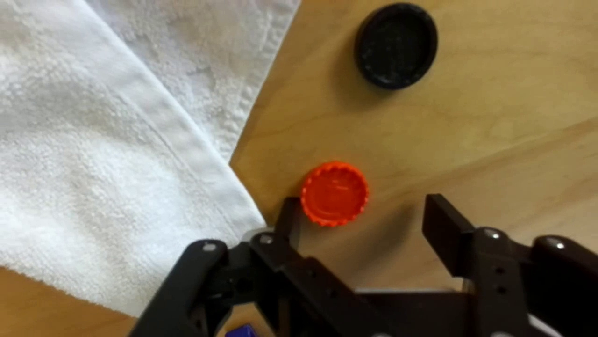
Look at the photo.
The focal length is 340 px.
quick check: the bench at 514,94 or the white cloth closer to cam? Reply in plain English.
The white cloth is closest.
Find the true width of the orange disc at 334,194. I need it in inches. Reply in plain English.
I'd put it at 1.2 inches.
From the camera's point of view, is the black disc at 396,46 or the orange disc at 334,194 farther away? Reply in plain English.
The orange disc lies farther out.
How far from the black disc at 396,46 is the orange disc at 334,194, in inches? Reply in plain English.
Around 2.6 inches, point to point.
Can you estimate how far the bench is from the white cloth at 117,164, in inches? Reply in plain English.
About 6.6 inches apart.
